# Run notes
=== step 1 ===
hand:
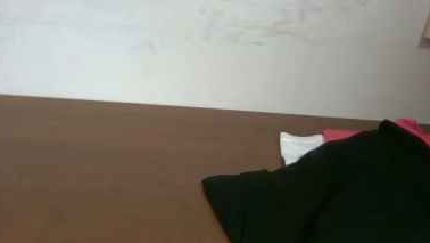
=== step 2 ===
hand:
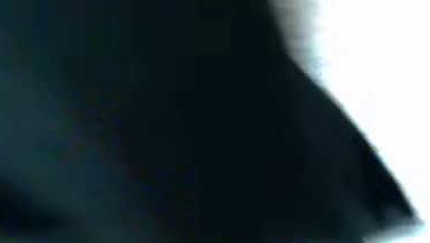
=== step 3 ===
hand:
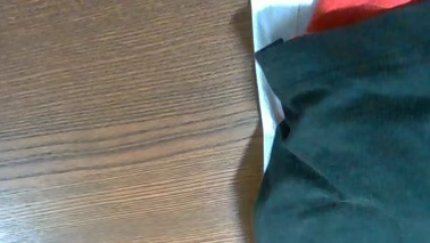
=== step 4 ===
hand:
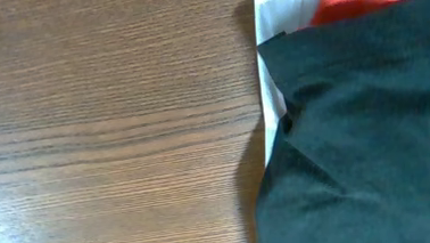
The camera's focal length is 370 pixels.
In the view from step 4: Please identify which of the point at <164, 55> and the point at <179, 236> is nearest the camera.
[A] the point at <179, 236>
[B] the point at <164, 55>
B
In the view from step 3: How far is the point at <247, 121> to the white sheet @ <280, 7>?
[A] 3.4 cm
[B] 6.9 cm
B
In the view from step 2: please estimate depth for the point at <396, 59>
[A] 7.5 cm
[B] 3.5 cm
A
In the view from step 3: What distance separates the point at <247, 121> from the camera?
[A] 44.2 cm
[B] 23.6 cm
B
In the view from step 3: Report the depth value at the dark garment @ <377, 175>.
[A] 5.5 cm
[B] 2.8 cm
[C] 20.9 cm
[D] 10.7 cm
C
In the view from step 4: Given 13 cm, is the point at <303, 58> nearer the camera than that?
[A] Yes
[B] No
B
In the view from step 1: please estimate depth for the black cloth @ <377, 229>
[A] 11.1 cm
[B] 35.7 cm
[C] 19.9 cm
B
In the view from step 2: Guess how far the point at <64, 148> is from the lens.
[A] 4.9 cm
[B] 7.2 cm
B
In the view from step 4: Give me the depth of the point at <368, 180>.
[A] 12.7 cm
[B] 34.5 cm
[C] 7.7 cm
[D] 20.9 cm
D
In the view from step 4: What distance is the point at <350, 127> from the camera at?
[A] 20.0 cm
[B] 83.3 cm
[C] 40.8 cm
A
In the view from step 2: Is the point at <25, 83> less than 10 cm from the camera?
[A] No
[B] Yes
B
